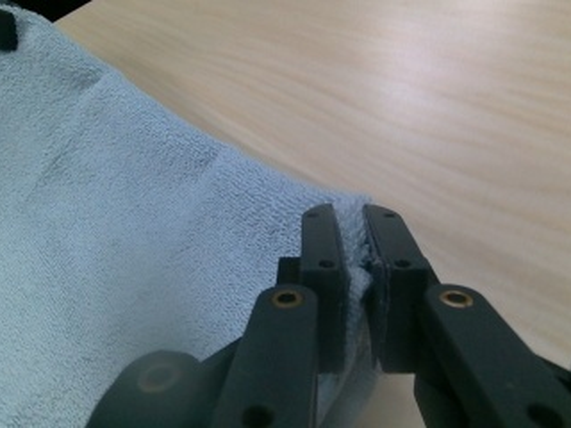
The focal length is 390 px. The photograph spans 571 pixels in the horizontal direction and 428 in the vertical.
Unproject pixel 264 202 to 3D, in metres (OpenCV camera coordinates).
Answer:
(-0.009, -0.005, 0.176)

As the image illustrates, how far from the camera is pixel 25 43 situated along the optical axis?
261 millimetres

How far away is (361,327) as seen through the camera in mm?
89

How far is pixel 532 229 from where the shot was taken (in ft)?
0.53

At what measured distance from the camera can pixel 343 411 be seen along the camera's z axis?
117mm

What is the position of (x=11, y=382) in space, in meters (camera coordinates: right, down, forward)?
(-0.119, 0.073, 0.177)

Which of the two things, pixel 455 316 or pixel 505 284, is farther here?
pixel 505 284

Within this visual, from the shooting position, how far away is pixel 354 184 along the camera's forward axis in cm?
20.6

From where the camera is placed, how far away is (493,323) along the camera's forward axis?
60 millimetres

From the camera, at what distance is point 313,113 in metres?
0.25

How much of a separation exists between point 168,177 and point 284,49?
0.16 meters

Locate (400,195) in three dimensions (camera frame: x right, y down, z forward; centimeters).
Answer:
(5.9, -1.0, 19.3)

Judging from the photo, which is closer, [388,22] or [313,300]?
[313,300]

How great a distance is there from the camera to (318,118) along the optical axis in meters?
0.25

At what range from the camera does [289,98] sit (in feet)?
0.88

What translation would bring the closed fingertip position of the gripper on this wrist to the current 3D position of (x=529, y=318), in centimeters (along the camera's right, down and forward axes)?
(7.7, 3.4, 3.1)

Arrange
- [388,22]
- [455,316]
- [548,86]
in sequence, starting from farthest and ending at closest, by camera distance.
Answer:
[388,22] > [548,86] > [455,316]

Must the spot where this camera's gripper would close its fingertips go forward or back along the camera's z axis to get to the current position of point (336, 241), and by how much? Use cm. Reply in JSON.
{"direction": "back", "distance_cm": 2.3}

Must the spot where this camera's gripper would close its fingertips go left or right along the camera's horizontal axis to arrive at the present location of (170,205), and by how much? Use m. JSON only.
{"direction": "left", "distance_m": 0.076}

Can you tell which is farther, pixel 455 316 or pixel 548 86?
pixel 548 86

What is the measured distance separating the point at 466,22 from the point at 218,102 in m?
0.19

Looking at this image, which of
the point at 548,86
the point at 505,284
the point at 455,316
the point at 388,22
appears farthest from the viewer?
the point at 388,22

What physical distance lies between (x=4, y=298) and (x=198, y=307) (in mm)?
111

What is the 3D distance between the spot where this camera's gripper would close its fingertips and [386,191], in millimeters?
95

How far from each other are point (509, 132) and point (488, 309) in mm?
170

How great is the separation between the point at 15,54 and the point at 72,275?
160mm

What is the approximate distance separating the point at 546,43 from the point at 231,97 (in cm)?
21.3
